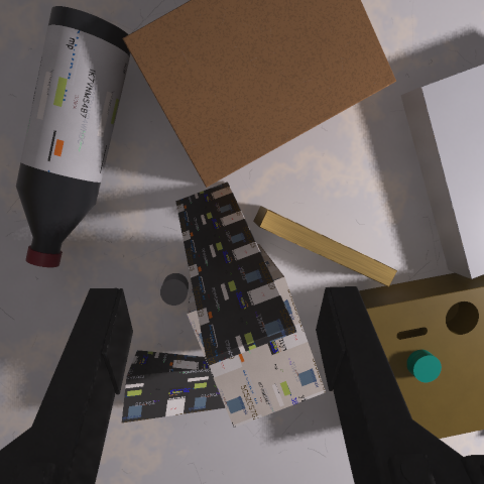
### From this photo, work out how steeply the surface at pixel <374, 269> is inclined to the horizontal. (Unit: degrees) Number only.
0

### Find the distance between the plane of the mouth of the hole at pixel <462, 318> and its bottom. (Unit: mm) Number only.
34

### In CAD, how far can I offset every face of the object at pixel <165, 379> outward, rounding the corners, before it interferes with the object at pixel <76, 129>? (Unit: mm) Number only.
123

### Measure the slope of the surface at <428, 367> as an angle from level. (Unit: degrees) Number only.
0

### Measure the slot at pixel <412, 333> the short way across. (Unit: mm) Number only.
9

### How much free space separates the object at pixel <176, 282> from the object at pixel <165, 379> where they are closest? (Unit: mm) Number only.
65

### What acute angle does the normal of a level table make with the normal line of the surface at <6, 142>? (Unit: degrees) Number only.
0

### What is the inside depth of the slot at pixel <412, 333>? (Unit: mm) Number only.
13

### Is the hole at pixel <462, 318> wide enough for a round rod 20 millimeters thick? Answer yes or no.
yes

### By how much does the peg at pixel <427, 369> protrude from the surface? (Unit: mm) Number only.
14

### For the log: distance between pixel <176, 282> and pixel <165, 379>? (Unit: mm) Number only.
99

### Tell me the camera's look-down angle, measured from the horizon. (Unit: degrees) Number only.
79

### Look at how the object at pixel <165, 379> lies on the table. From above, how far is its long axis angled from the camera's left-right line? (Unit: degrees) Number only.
8

